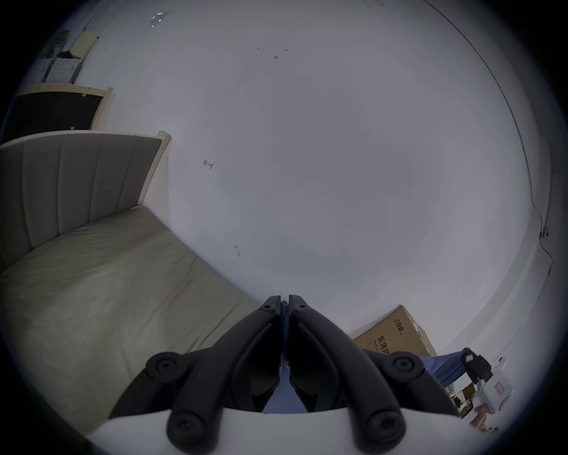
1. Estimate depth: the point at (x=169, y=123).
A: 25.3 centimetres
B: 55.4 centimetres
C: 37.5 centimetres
B
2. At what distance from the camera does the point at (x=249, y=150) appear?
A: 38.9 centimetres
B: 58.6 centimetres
B
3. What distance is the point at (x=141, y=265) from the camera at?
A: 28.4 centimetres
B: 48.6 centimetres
B
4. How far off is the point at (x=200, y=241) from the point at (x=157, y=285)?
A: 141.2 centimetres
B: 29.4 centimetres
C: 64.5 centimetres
B
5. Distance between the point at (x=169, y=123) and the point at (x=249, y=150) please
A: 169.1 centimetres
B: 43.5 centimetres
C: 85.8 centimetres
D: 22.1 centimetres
B
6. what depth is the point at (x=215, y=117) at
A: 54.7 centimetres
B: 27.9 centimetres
A
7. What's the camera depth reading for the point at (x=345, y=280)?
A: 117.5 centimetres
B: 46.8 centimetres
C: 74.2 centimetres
C
